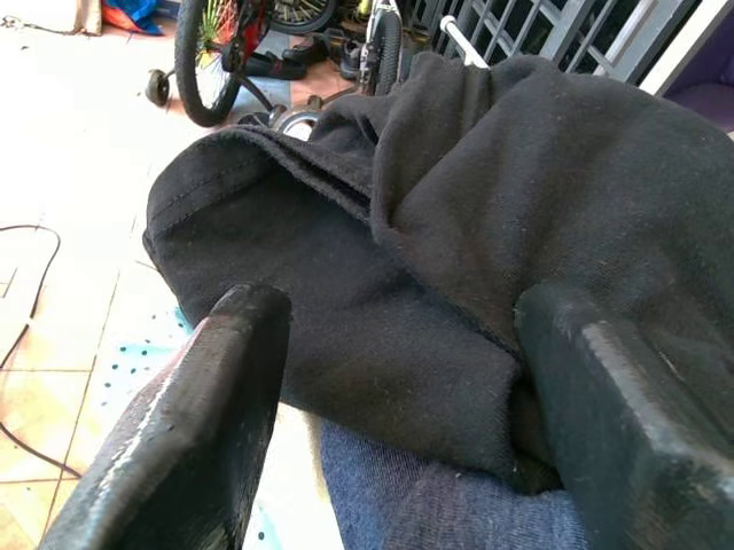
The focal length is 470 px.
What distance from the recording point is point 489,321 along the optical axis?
0.335ft

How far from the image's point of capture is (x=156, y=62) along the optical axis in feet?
4.586

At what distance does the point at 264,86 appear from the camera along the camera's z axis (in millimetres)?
1427

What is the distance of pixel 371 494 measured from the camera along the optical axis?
0.099 metres

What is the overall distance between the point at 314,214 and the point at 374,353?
4.7 cm

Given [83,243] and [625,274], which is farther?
[83,243]

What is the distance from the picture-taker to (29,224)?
94.0cm

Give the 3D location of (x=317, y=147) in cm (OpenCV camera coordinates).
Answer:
(-1.5, -3.6, 13.5)

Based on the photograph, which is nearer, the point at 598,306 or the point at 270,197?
the point at 598,306

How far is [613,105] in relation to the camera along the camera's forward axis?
132mm

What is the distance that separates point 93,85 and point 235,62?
41.3 centimetres

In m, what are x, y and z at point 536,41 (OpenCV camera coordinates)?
(0.379, -0.514, 1.041)

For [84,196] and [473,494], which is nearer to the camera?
[473,494]

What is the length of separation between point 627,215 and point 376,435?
0.084m

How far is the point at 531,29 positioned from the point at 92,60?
47.20 inches

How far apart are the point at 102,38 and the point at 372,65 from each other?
84.4 centimetres

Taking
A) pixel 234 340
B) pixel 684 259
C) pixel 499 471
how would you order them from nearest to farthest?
1. pixel 234 340
2. pixel 499 471
3. pixel 684 259

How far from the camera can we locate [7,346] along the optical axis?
782 mm

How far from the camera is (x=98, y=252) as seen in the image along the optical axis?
93.6 centimetres

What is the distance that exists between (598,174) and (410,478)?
0.304 ft

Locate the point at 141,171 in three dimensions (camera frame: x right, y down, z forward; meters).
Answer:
(-0.539, -0.235, 1.100)

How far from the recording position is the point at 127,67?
1.348 metres

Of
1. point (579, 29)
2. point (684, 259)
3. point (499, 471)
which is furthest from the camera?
point (579, 29)
